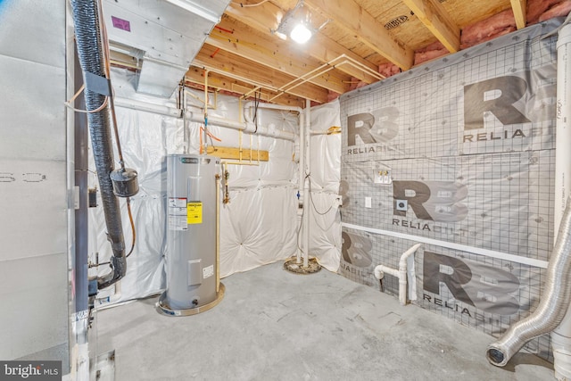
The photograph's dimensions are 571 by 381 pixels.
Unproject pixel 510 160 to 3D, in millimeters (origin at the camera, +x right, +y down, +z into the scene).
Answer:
(1877, -253, 1865)

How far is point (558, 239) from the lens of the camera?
5.08 feet

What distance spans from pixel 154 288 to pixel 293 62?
3092mm

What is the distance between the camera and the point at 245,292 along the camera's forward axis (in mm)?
2744

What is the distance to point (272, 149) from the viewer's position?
12.1 feet

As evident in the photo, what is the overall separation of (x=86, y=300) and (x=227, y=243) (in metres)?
2.29

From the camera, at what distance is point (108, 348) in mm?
1820

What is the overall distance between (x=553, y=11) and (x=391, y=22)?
1.13 m

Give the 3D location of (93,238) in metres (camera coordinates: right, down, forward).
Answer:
(-1.89, 0.47, 2.20)

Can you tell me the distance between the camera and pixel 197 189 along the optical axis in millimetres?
2352

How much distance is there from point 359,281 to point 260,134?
8.39ft

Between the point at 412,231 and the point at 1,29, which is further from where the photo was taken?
the point at 412,231

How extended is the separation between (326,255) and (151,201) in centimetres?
257

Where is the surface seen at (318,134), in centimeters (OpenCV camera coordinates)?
(52, -90, 358)

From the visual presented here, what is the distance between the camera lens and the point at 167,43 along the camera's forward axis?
5.27ft

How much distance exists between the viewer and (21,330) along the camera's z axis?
2.26 ft

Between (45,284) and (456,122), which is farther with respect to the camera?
(456,122)

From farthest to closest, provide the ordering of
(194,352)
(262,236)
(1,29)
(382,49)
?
(262,236)
(382,49)
(194,352)
(1,29)

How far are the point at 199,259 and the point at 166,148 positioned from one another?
54.3 inches

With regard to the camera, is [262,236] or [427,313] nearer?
[427,313]

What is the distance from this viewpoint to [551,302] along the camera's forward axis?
1.54 m

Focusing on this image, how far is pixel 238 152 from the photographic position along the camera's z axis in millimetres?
3275

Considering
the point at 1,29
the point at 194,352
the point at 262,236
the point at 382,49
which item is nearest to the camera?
the point at 1,29
